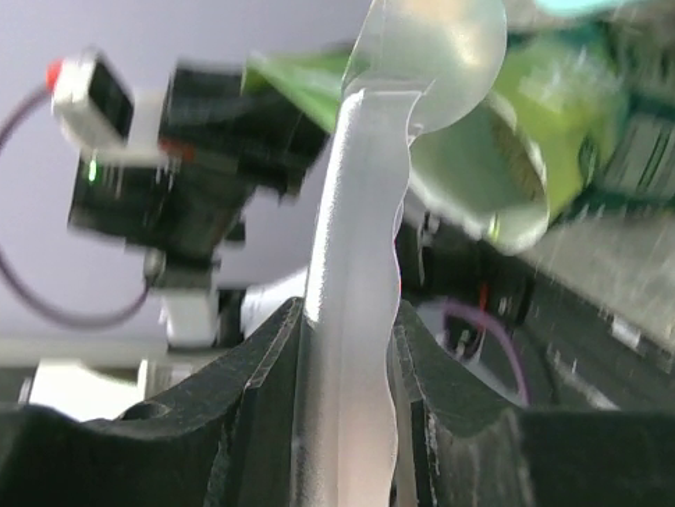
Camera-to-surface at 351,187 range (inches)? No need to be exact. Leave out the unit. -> 6
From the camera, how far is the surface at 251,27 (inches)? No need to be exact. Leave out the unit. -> 29
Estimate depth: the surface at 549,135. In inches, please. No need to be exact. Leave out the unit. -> 10
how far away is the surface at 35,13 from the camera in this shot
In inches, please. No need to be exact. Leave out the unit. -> 26
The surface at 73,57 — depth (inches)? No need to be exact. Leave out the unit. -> 27
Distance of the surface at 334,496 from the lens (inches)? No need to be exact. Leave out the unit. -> 5
